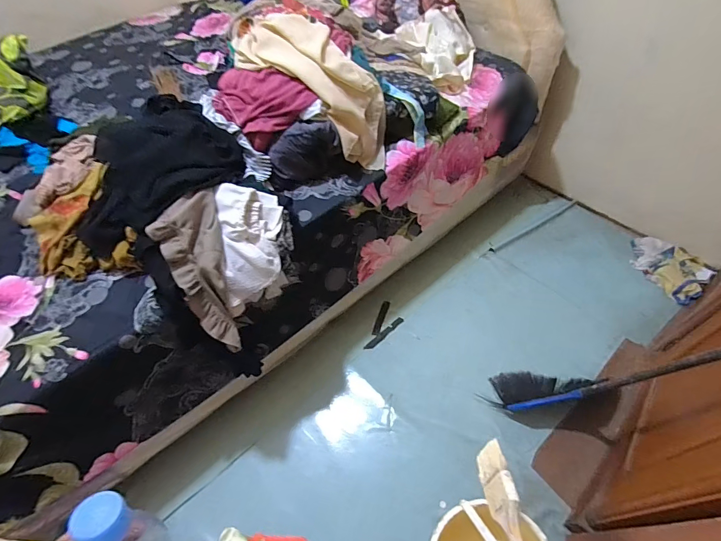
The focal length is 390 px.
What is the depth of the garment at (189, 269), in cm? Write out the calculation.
Edge pixels: (195, 193), (236, 352)
Actual size ≈ 36.2 cm
Size in pixels = √((236 - 195)² + (352 - 193)²) = 164 px
Distance = focal length × actual size / size in pixels = 390 × 36.2 / 164 = 86.1 cm
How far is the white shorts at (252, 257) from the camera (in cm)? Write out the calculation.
Edge pixels: (223, 183), (238, 314)
Actual size ≈ 30.2 cm
Size in pixels = √((238 - 223)² + (314 - 183)²) = 132 px
Distance = focal length × actual size / size in pixels = 390 × 30.2 / 132 = 89.2 cm
